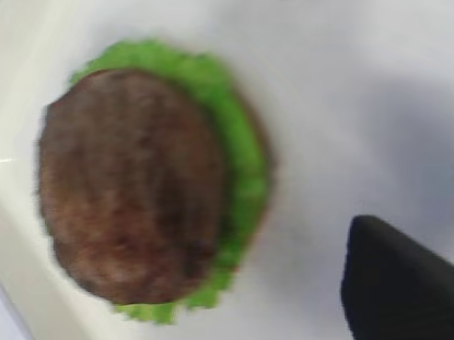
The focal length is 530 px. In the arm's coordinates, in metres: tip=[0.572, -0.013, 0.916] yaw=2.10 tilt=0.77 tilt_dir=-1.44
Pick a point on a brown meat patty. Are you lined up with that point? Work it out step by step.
Brown meat patty: pixel (132, 184)
Where the gripper would land if lowered straight down: (342, 180)
Error right in the image ~ -0.048 m
Error up in the image ~ 0.000 m
Image right, in the arm's axes = (cos(yaw), sin(yaw)) = (cos(2.10), sin(2.10)) = (-0.505, 0.863)
Image up, in the arm's axes = (-sin(yaw), cos(yaw)) = (-0.863, -0.505)
Move = error right * image right + error up * image up = -0.048 * (-0.505, 0.863) + 0.000 * (-0.863, -0.505) = (0.024, -0.041) m
New position = tip + move = (0.572, -0.013) + (0.024, -0.041) = (0.596, -0.054) m
Length of the move = sqrt(0.024**2 + (-0.041)**2) = 0.048 m
Lined up (within 0.02 m)? 0.048 >= 0.02, so no
